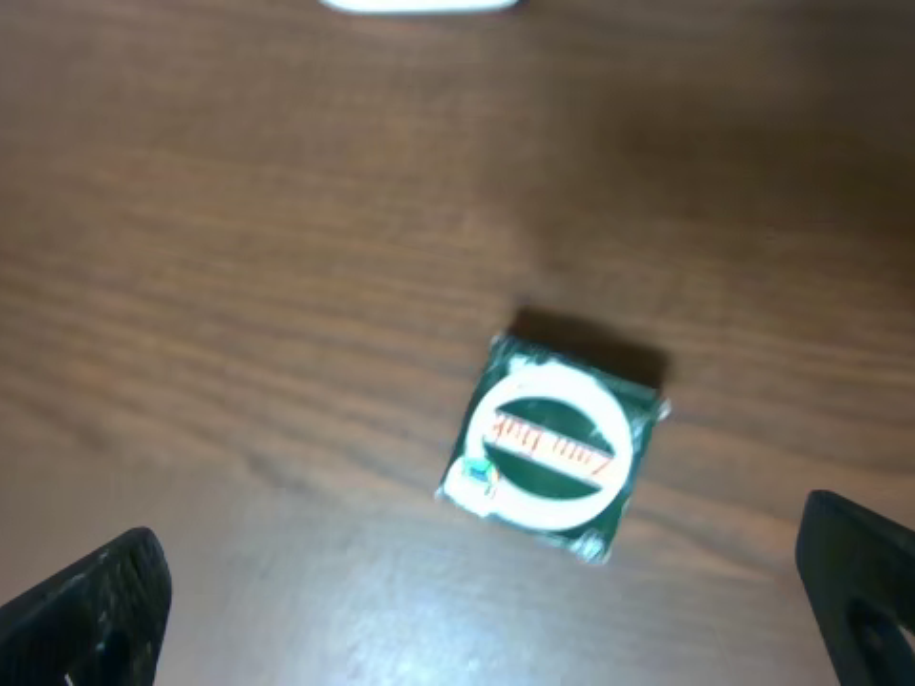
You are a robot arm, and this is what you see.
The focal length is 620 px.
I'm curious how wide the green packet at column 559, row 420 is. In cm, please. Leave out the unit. 6.1
